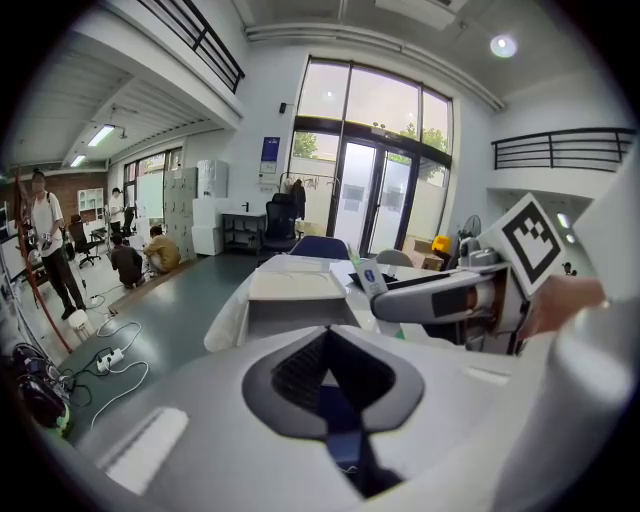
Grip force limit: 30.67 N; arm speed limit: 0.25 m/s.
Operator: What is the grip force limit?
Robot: 30.67 N
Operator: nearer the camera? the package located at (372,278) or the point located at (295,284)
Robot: the package
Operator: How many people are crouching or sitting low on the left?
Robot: Two people
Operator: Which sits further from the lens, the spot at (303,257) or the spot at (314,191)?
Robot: the spot at (314,191)
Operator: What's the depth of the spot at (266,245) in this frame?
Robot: 6.4 ft
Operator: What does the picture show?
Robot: A fisheye view of a bright, high-ceilinged room with a white box on a table, a robotic gripper, tall glass doors and several people on the left.
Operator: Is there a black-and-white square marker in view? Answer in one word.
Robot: Yes
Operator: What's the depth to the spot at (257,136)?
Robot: 7.1 ft
